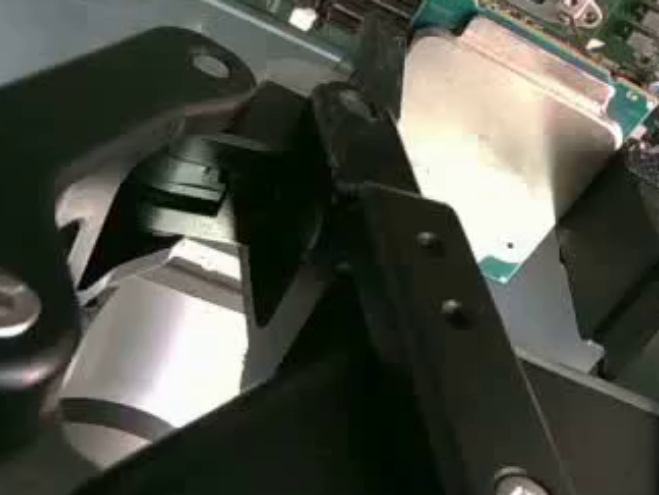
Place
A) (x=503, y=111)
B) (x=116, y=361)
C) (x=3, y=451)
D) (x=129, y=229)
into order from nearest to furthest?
1. (x=3, y=451)
2. (x=129, y=229)
3. (x=503, y=111)
4. (x=116, y=361)

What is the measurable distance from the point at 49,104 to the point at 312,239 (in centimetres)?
3.4

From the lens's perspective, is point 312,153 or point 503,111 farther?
point 503,111

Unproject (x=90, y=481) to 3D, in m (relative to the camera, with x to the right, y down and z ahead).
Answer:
(-0.018, 0.018, 0.067)

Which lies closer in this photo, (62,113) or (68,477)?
(68,477)

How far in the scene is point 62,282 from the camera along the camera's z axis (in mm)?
71

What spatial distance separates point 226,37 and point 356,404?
0.26m

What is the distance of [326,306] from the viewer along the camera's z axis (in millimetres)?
95

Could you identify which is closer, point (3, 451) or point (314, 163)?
point (3, 451)

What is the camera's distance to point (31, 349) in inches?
2.55

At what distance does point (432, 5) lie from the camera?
0.481ft

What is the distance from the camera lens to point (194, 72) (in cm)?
10.3

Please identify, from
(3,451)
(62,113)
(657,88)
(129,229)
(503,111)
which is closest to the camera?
(3,451)

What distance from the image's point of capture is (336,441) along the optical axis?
73 millimetres

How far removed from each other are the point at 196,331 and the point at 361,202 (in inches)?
14.10

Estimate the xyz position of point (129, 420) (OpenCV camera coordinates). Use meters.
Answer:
(-0.094, 0.081, 0.410)

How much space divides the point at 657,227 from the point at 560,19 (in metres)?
0.21

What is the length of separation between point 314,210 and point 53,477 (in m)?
0.05

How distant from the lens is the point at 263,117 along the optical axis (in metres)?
0.11

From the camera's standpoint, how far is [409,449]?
70mm

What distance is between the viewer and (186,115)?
96mm

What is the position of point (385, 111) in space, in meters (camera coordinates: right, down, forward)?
(0.008, -0.020, 0.117)

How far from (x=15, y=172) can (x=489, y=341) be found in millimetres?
47
